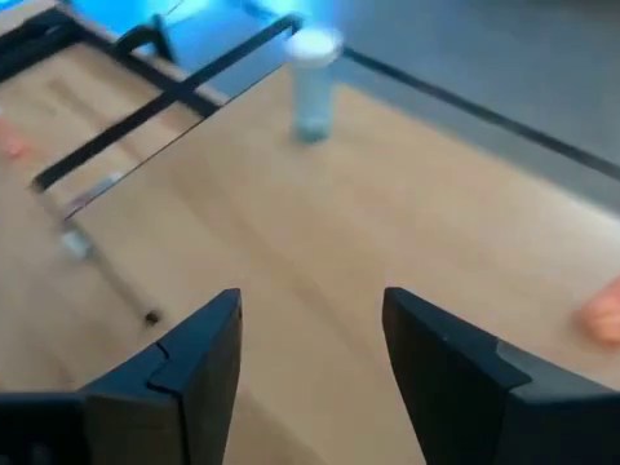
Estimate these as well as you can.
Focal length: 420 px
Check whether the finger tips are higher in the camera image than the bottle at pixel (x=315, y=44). no
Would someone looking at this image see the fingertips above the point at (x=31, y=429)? yes
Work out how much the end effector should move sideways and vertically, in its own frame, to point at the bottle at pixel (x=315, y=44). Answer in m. right by 0.01 and up by 0.07
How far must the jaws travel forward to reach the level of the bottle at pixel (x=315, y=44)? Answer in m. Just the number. 0.14
